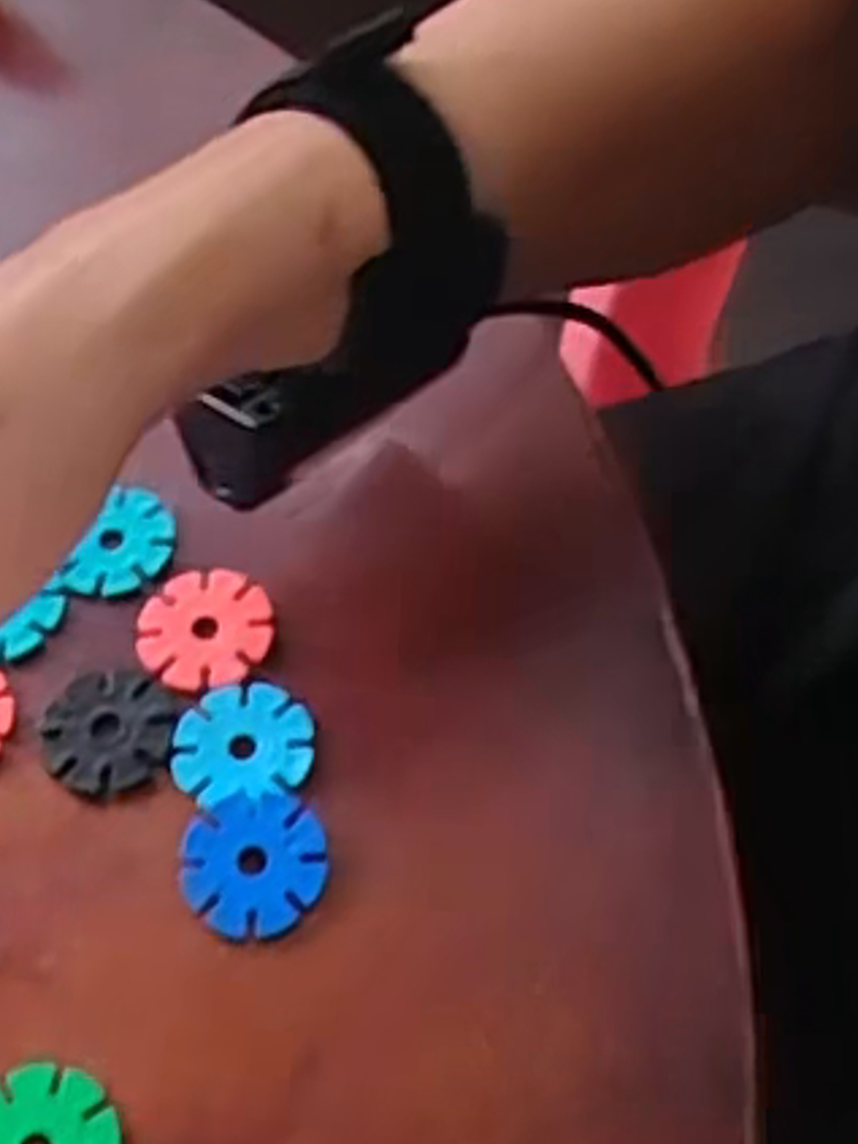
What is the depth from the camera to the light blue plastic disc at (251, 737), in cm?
35.6
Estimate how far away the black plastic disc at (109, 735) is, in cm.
36.0
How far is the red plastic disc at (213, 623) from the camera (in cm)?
37.5
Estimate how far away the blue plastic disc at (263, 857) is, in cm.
34.0
